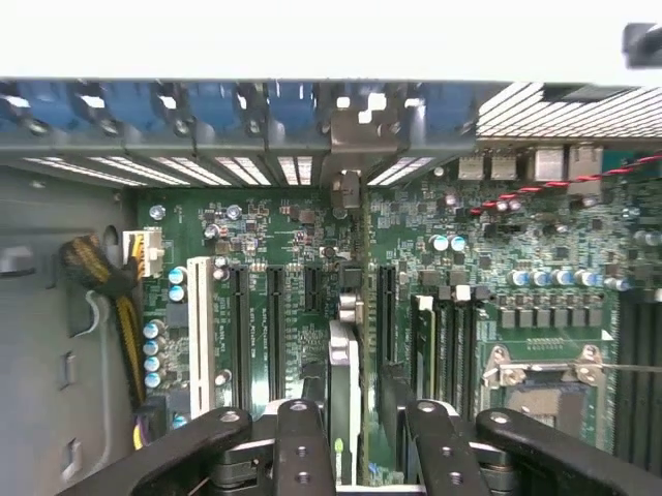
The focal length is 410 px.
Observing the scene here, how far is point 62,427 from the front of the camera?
16.5 centimetres

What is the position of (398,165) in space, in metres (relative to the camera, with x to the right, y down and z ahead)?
(0.026, -0.032, 0.151)

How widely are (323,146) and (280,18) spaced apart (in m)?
0.05

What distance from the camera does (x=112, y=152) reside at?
0.398ft

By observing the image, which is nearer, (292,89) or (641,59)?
(641,59)

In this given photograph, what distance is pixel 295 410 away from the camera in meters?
0.10

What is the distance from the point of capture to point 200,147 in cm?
11.8

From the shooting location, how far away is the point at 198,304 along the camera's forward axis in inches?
8.47

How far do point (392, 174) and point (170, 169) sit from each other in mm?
91

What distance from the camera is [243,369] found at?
22.8cm

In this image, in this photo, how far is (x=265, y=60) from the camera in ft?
0.25

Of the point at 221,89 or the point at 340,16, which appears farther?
the point at 221,89

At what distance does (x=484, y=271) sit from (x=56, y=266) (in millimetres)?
211

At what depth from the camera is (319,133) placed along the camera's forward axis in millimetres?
118

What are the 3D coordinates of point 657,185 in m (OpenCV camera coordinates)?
(0.192, -0.040, 0.236)

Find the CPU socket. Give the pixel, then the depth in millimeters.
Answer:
(537,388), 236 millimeters

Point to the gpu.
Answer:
[344,388]
